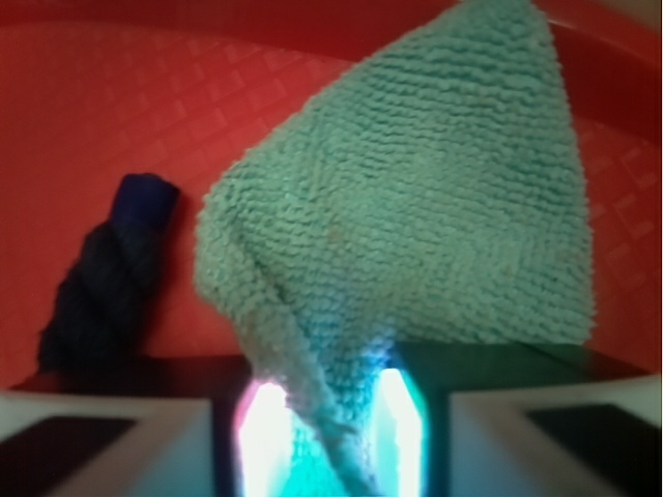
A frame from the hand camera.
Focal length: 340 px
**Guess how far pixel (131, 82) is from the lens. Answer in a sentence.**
The camera is separated from pixel (131, 82) by 9.8 cm.

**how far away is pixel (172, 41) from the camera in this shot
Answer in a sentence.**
The range from the camera to pixel (172, 41) is 9.8 cm.

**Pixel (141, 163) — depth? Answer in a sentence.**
Pixel (141, 163) has a depth from the camera of 9.4 cm.

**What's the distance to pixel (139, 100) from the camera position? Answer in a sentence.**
In camera coordinates, pixel (139, 100) has a depth of 9.7 cm.

